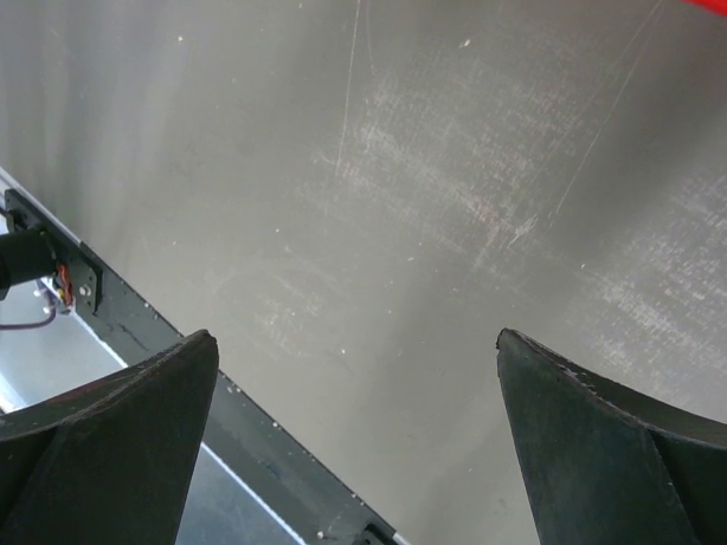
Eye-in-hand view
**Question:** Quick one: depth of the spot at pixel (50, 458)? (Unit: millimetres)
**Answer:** 69 millimetres

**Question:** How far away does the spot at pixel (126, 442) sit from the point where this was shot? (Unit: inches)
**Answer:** 3.6 inches

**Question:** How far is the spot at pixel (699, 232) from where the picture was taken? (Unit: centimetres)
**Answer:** 22.3 centimetres

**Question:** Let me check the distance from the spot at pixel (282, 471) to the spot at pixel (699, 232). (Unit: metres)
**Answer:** 0.418 metres

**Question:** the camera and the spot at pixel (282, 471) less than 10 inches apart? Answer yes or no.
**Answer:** no

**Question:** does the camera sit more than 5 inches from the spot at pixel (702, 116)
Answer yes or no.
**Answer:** yes

